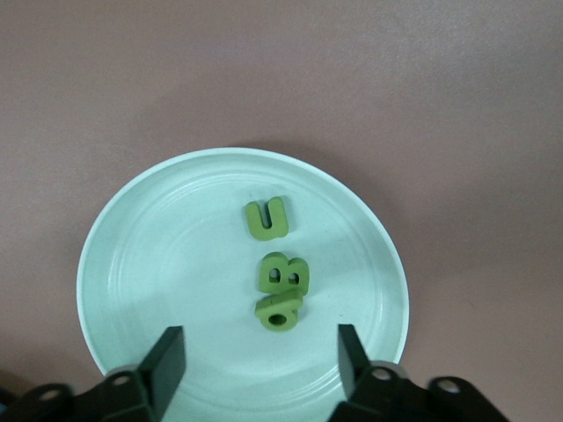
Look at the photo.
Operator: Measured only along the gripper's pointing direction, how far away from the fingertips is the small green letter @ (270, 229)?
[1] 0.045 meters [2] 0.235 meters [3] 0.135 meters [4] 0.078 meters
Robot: [1] 0.045 meters
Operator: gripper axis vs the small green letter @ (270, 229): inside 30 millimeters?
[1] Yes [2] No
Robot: [2] No
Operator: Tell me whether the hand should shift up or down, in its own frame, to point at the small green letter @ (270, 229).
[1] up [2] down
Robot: [1] up
